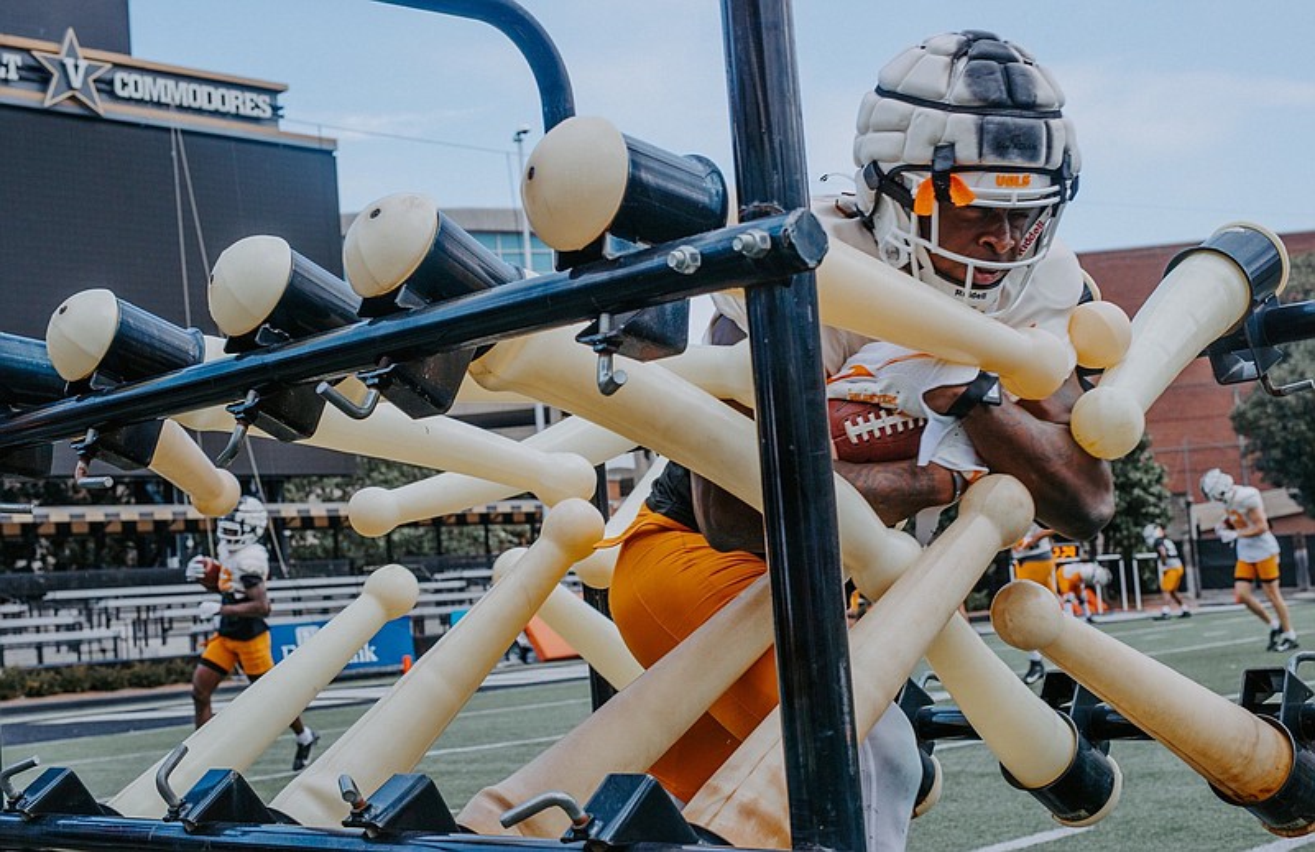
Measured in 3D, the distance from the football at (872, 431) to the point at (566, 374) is sixty-four centimetres.
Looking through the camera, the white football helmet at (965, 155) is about two hundred ninety-three centimetres away.
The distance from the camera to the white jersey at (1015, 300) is three hundred nine centimetres.
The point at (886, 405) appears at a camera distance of three hundred three centimetres.
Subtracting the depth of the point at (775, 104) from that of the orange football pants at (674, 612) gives ninety-seven centimetres.
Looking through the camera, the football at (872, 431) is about three hundred three centimetres away.
